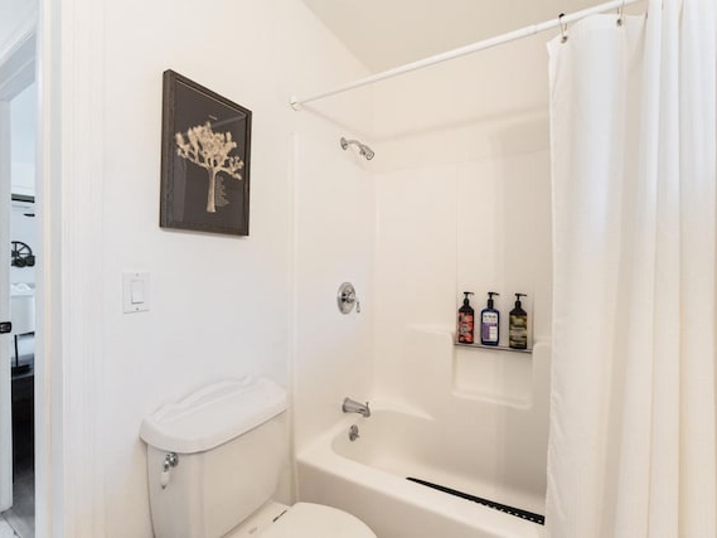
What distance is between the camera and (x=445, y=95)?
1.97m

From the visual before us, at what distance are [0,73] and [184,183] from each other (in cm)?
103

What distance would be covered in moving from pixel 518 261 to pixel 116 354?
170 centimetres

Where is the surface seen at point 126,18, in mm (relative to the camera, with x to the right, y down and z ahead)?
(-616, -666, 926)

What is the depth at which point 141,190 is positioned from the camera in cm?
97

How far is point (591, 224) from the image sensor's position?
3.37 feet

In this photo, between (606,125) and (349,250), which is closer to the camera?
(606,125)

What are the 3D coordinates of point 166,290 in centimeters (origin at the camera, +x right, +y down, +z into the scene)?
(-57, 6, 104)

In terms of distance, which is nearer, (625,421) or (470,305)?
(625,421)

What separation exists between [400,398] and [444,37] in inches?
76.5

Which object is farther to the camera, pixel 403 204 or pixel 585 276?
pixel 403 204

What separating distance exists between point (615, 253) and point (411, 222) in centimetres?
115

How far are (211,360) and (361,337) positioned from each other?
993 mm

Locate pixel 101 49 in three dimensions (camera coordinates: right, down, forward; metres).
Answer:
(-0.65, -0.55, 0.88)

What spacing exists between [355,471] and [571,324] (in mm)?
929

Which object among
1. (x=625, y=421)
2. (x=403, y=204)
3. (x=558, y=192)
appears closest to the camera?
(x=625, y=421)

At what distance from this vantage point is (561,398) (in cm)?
107

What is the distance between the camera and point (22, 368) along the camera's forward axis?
2.78 m

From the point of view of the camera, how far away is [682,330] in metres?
0.90

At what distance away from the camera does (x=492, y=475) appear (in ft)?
5.72

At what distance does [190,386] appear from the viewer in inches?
43.3

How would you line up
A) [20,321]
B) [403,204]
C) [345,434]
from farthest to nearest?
[20,321]
[403,204]
[345,434]

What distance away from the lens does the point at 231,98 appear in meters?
1.22
